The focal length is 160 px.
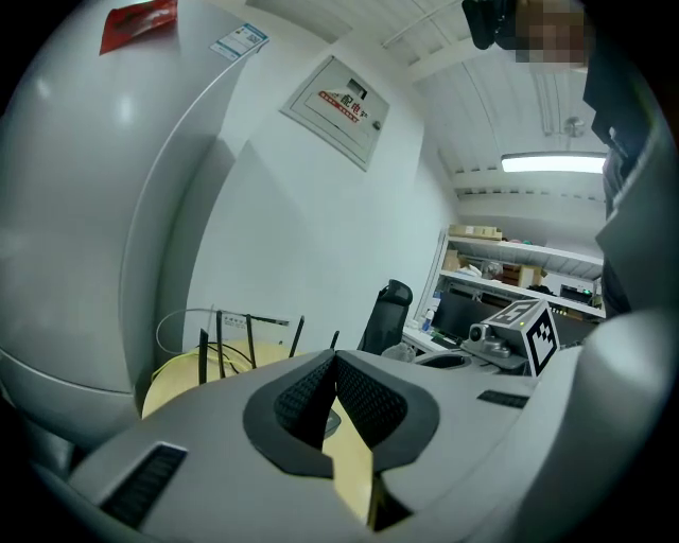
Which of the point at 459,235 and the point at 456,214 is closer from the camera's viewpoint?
the point at 459,235

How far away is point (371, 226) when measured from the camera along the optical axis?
2.709 feet

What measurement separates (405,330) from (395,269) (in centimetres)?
59.5

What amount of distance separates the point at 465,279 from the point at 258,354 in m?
2.10

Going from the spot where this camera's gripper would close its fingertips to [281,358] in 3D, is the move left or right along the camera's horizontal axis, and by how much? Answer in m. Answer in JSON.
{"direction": "left", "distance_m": 0.211}

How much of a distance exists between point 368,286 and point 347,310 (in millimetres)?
181

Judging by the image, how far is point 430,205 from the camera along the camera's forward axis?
5.394 ft

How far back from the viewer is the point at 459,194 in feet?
7.59

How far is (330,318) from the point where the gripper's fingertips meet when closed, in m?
0.71

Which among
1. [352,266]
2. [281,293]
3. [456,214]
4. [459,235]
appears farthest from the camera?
[456,214]

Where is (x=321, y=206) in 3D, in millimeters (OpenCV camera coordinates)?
(-65, -265, 651)

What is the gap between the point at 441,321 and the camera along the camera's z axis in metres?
1.42

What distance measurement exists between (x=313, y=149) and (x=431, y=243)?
5.708 feet

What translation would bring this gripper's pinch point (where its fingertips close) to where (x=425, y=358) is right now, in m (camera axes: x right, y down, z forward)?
(0.101, 0.058, 0.057)

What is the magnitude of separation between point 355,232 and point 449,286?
2.18 metres

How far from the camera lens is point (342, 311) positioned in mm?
822

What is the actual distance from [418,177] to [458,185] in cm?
124.6

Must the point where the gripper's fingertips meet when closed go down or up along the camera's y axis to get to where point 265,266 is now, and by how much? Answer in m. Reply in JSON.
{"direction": "up", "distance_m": 0.061}

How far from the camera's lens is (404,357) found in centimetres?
13.3

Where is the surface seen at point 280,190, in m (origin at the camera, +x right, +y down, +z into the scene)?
(-0.212, -0.293, 0.546)

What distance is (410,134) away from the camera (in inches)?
34.94

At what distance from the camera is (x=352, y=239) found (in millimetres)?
770

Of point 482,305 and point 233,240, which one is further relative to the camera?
point 482,305

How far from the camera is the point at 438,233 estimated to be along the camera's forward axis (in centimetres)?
187.0

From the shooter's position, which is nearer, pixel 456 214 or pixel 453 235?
pixel 453 235

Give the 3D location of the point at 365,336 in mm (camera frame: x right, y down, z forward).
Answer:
(197, 478, 1063)

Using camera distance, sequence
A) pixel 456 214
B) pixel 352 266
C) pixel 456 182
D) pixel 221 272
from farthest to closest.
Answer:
pixel 456 214
pixel 456 182
pixel 352 266
pixel 221 272
